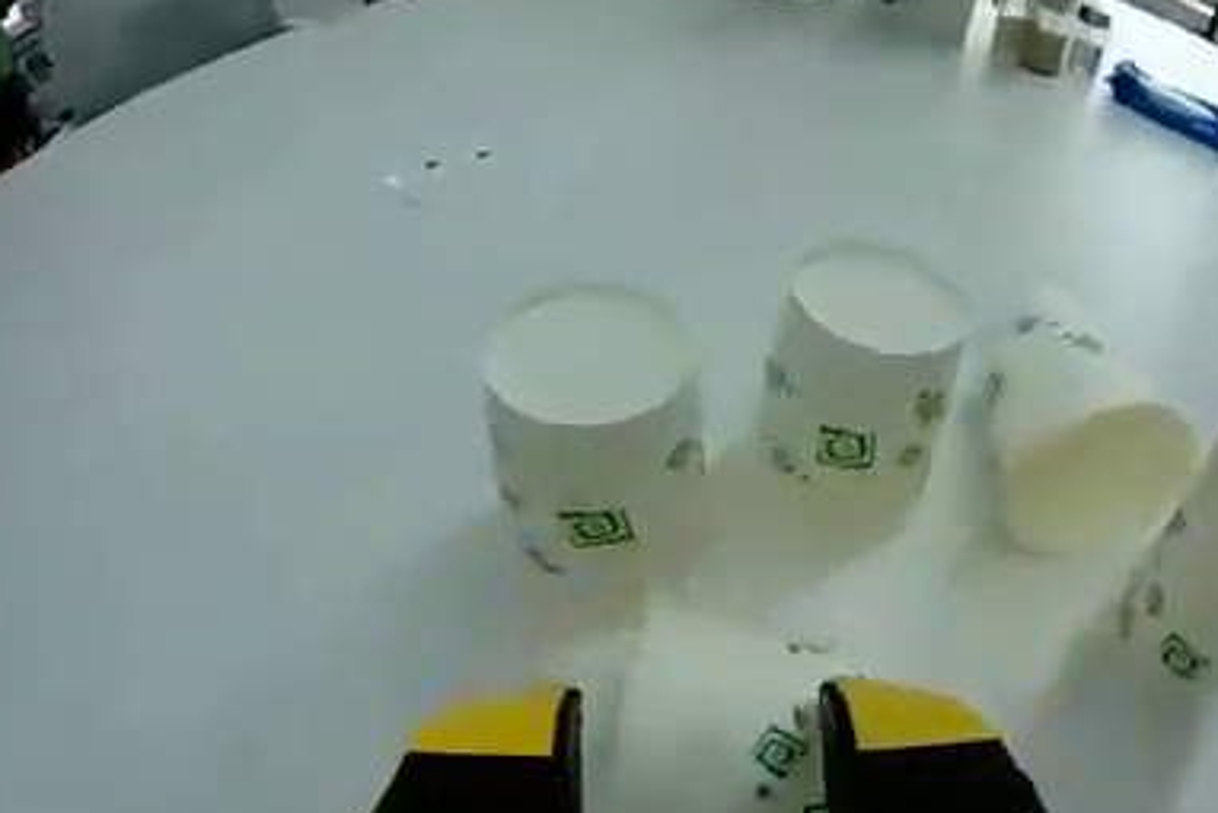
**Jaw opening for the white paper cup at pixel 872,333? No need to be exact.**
5 centimeters.

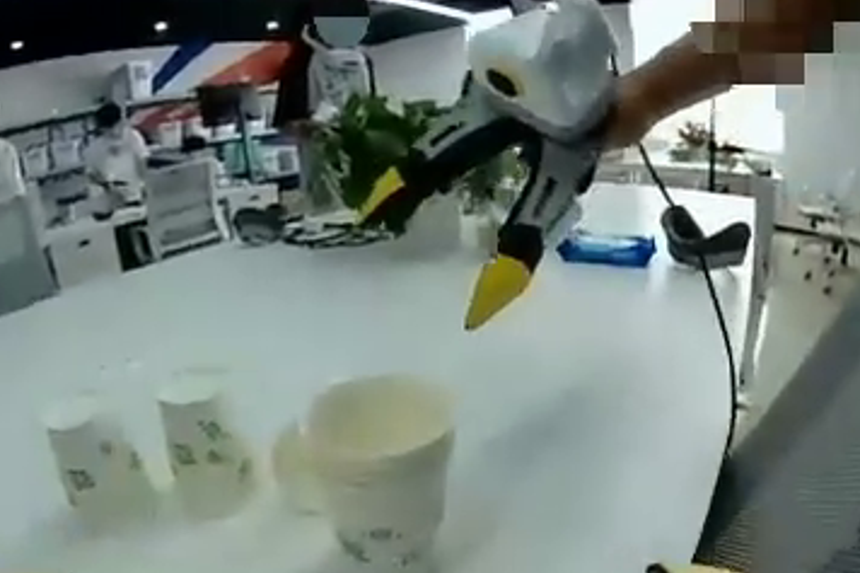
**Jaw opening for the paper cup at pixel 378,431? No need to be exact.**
6 centimeters.

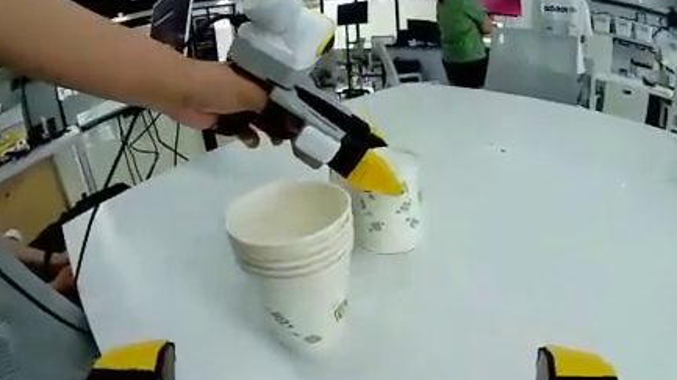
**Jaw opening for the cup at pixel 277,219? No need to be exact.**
6 centimeters.

